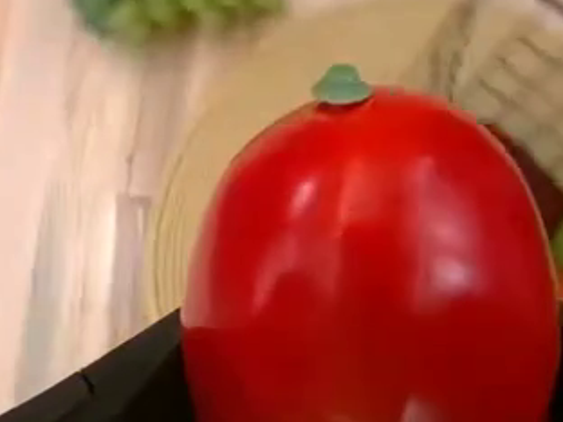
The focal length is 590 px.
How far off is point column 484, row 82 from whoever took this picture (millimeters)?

~398mm

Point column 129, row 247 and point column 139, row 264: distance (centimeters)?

~1.3cm

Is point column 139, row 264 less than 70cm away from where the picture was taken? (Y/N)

Y

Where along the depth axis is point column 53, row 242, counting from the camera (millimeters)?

~397mm

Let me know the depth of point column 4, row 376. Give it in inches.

~15.4in

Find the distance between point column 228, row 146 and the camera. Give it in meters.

~0.397m

